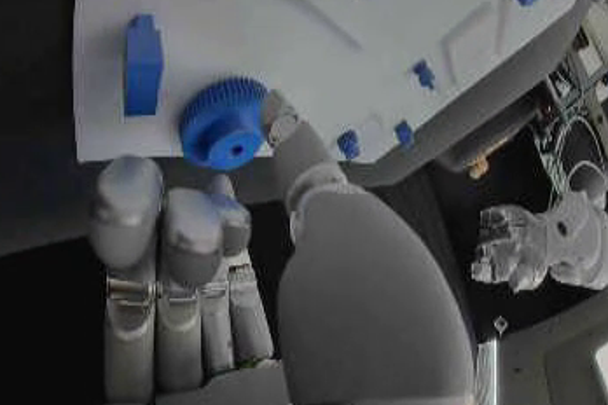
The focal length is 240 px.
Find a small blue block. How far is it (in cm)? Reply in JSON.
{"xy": [142, 63], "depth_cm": 5.9}
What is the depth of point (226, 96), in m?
0.110
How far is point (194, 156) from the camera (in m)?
0.132
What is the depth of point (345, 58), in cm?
12.9
